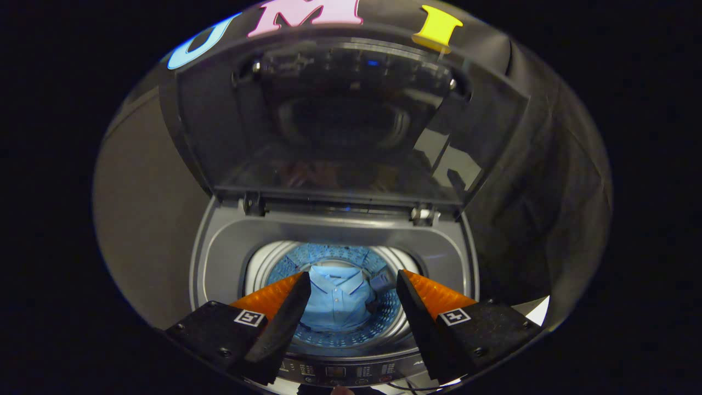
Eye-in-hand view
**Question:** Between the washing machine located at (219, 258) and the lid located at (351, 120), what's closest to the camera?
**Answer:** The lid is closest.

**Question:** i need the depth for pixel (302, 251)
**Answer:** It's roughly 26.6cm from the lens.

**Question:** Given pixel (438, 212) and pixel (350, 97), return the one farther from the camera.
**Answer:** It's pixel (438, 212).

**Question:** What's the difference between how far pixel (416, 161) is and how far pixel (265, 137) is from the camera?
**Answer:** Pixel (416, 161) sits 3.6cm further back.

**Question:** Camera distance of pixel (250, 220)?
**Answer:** Looks like 20.7cm.

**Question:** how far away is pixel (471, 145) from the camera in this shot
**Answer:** Somewhere near 17.3cm.

